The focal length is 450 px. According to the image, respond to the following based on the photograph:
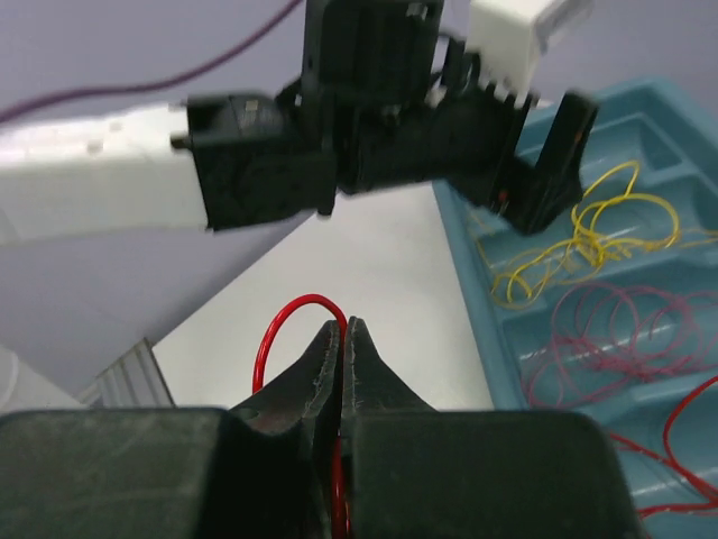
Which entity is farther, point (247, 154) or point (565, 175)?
point (565, 175)

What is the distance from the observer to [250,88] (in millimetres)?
614

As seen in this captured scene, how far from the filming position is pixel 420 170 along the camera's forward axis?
285mm

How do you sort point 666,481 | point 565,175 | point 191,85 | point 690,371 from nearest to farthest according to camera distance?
point 565,175 → point 666,481 → point 690,371 → point 191,85

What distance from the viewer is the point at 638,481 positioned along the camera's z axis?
0.357 metres

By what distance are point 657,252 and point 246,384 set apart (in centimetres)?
49.2

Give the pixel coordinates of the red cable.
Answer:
(281, 319)

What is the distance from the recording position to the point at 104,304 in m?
0.645

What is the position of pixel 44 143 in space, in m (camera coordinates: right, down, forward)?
(-0.158, -0.065, 0.219)

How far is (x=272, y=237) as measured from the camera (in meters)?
0.756

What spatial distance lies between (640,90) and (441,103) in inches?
15.64

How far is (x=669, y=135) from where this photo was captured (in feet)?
1.672

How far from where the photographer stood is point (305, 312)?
0.624 metres

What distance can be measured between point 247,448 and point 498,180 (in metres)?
0.308

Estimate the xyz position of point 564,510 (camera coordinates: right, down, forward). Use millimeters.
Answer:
(14, 16, 29)

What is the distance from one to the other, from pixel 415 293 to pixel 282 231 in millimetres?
290

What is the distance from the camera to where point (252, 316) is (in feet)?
2.159

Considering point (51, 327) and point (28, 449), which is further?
point (51, 327)
